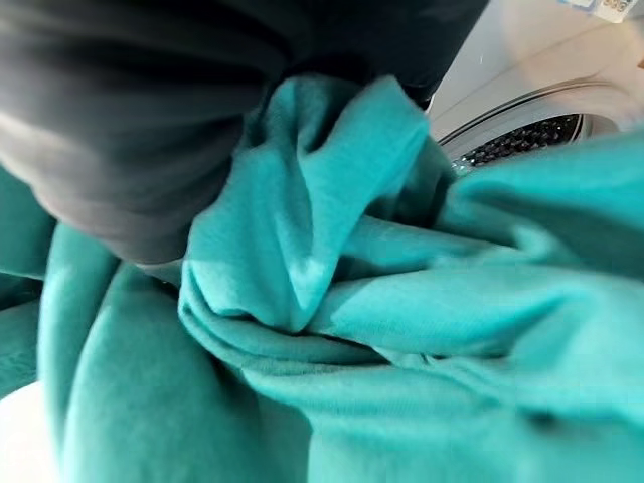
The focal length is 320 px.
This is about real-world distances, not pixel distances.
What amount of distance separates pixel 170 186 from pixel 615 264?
0.103 m

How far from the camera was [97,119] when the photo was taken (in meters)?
0.060

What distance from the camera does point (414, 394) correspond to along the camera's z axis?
66 millimetres

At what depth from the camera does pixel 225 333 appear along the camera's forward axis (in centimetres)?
7.1

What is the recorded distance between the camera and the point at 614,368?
0.213 feet

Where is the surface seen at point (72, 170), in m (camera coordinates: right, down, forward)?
(-0.054, -0.020, 0.074)

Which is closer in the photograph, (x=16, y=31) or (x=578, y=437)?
(x=16, y=31)

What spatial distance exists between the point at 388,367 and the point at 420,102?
0.067 m

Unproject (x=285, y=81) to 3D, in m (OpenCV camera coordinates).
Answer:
(-0.005, -0.041, 0.075)

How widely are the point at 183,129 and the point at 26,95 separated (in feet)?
0.089

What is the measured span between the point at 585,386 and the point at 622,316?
0.019 metres

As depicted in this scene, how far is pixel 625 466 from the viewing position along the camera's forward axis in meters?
0.062

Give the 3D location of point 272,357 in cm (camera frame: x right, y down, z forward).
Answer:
(-0.7, 2.2, 6.8)

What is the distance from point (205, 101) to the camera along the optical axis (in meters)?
0.067

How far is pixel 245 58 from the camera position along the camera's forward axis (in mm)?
67

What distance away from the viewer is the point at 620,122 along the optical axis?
1.031ft

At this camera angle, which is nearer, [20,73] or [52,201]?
[20,73]

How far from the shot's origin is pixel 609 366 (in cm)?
6.6

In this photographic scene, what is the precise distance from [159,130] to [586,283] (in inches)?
3.66
